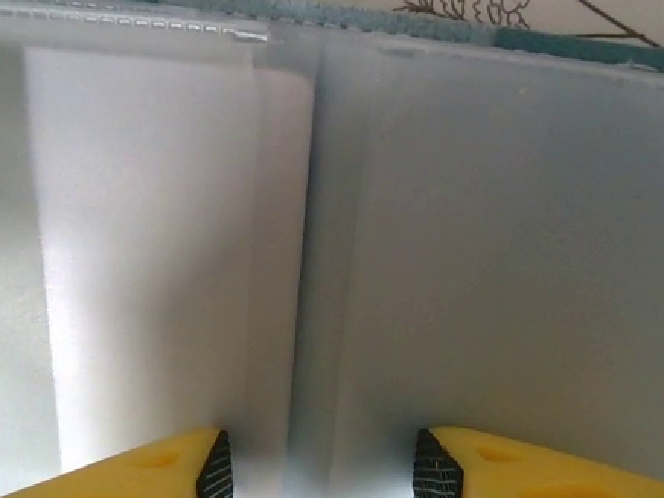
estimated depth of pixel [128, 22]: 2.9 inches
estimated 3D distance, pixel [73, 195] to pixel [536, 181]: 2.4 inches
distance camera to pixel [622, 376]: 3.4 inches
